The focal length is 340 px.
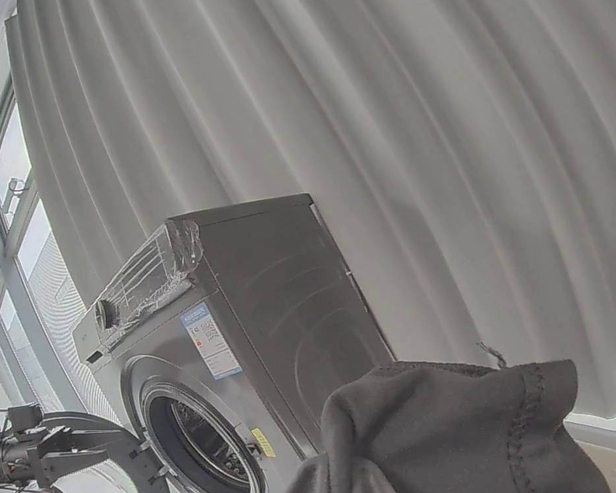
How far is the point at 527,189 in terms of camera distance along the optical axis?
603mm

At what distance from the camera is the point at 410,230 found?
77.4 centimetres

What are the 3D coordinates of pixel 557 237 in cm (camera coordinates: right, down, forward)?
(49.8, -2.8, 58.0)

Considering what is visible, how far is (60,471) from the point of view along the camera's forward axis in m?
0.278

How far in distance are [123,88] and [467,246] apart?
1.231 meters

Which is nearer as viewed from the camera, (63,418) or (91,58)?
(63,418)

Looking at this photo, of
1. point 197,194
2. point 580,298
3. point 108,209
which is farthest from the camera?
point 108,209

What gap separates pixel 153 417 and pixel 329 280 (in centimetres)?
50.2

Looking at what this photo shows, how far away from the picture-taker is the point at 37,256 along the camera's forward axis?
2.234 metres

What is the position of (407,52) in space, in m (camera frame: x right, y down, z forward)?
(0.216, -0.443, 0.701)

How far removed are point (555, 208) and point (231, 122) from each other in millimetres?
828

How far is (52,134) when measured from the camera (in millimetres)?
1287

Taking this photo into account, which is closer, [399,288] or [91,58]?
[399,288]

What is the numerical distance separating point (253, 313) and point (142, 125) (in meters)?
0.901

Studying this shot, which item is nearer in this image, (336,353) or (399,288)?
(336,353)

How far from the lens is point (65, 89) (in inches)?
47.91

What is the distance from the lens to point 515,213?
0.650 m

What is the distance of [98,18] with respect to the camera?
106.9 cm

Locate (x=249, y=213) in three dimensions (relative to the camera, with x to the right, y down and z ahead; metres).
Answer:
(-0.105, -0.061, 0.610)

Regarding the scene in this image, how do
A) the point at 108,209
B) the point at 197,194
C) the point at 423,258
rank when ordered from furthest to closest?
the point at 108,209
the point at 197,194
the point at 423,258

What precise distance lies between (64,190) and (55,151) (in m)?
0.179

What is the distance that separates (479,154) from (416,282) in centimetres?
33.4

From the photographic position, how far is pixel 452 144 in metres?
0.720
